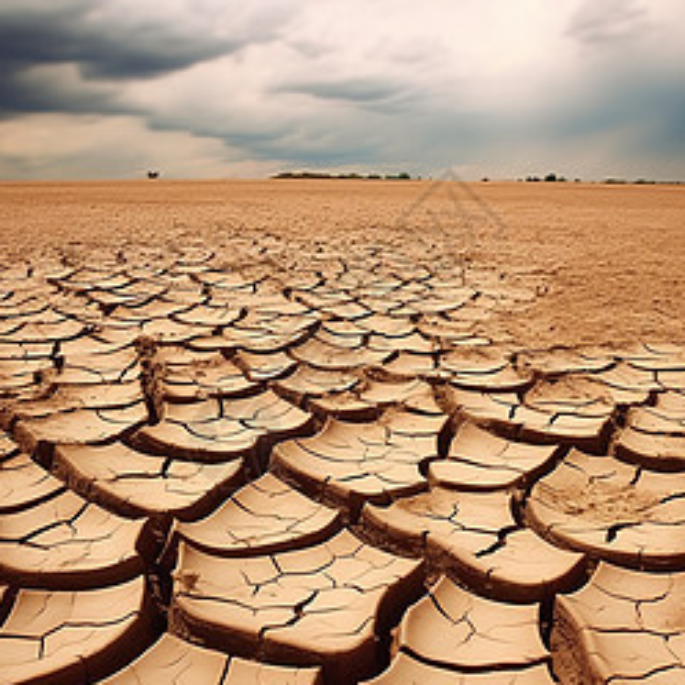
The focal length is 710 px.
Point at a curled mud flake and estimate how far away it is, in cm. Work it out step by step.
Position in the image: (295, 603)
Edge pixels: (171, 603), (414, 598)
Size in the image = √((414 - 171)² + (603 - 598)²) = 243 px
Physical size ≈ 28.0 cm
Depth = focal length · physical size / size in the image = 710 · 28.0 / 243 = 81.8 cm
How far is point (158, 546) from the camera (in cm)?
93.7
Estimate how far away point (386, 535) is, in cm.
95.5
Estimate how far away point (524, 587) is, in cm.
84.2
